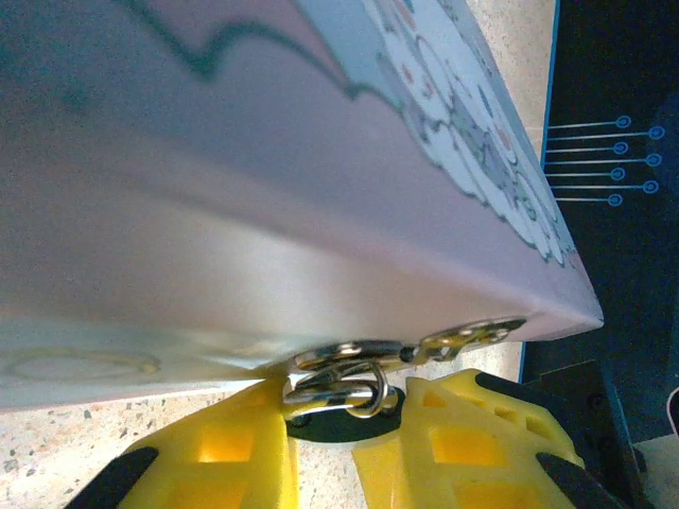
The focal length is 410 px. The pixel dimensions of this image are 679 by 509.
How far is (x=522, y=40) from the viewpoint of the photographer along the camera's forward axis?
464 mm

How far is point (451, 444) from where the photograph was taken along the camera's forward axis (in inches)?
2.76

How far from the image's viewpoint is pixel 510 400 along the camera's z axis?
13.1 cm

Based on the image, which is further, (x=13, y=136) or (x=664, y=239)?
(x=664, y=239)

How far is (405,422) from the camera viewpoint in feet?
0.24

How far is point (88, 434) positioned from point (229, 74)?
13.8cm

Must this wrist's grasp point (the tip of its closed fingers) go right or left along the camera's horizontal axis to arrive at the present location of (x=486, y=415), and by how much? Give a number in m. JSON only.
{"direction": "right", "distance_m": 0.025}

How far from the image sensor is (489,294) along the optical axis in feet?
0.21

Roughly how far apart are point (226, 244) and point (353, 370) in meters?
0.05

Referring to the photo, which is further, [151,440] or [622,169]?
[622,169]

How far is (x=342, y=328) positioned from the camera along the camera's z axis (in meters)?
0.07

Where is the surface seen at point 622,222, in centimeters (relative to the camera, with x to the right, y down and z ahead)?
(39.7, -4.5, 57.4)

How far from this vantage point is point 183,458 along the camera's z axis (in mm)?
62

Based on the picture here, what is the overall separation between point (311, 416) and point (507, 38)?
1.488 feet

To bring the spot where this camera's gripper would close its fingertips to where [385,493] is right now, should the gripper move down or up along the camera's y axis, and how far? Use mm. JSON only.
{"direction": "down", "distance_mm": 32}

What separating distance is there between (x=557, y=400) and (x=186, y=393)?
134 mm

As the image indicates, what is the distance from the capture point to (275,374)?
8.9 cm

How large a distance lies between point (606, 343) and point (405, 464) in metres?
0.64

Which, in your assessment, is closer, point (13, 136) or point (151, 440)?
point (13, 136)

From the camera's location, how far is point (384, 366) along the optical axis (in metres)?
0.09

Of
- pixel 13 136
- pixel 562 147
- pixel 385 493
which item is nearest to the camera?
pixel 13 136

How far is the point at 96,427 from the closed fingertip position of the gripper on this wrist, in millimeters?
91

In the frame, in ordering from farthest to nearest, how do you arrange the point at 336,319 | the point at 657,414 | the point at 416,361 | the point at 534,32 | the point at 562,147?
the point at 562,147
the point at 657,414
the point at 534,32
the point at 416,361
the point at 336,319

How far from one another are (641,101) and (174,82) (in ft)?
2.35

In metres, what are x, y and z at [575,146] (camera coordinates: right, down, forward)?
(0.354, -0.161, 0.614)

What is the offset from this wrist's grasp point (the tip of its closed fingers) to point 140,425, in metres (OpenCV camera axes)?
(-0.071, 0.026, 0.050)

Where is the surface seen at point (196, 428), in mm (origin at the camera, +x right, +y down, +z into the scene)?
(-24, 30, 70)
